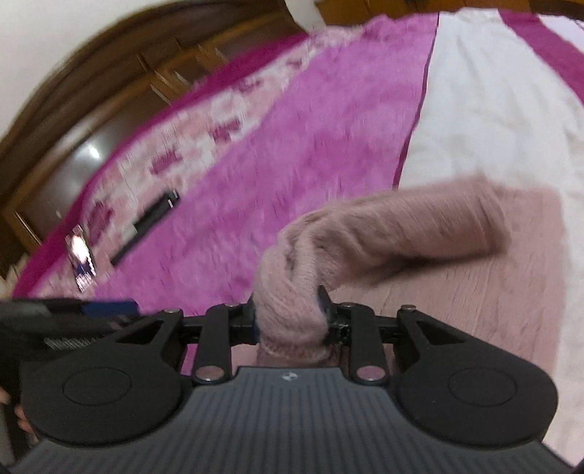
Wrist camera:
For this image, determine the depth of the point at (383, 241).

approx. 14.5 centimeters

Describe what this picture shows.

A black gripper holds a soft greyish-pink cloth over a bed with purple and white bedding, with a dark wooden bed end and a couple of small dark objects off to the left.

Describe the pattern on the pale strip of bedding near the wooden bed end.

dark pink floral print

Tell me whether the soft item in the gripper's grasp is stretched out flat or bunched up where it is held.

bunched up

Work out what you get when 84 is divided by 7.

84 divided by 7 is 12.

